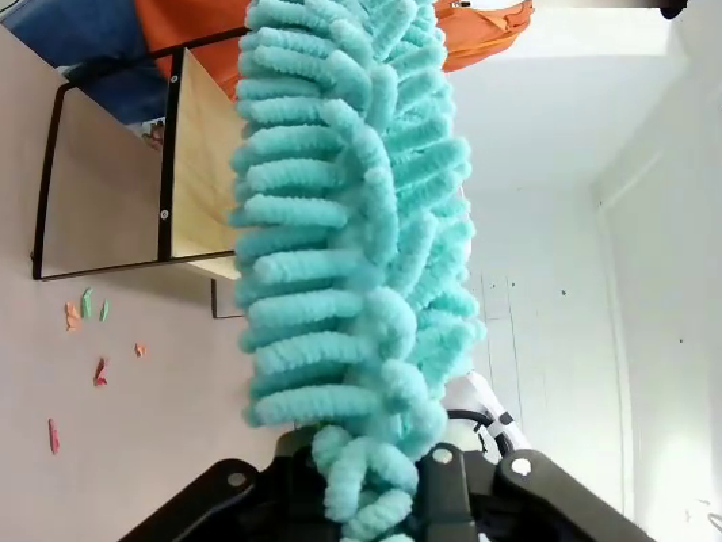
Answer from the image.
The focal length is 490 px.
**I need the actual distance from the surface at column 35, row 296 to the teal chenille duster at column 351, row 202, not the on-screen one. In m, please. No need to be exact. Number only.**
0.41

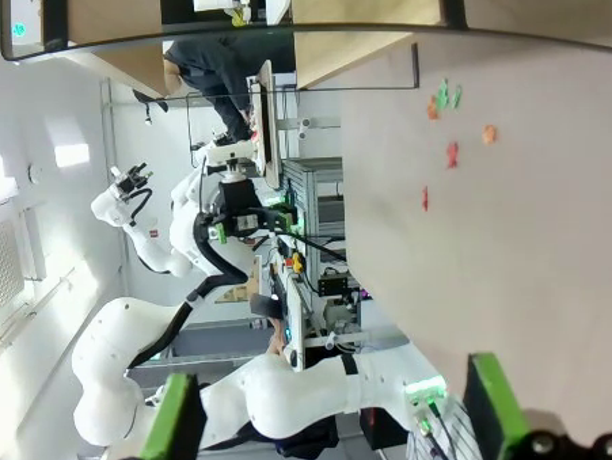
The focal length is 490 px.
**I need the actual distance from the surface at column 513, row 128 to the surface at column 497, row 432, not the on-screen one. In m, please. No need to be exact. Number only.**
0.35

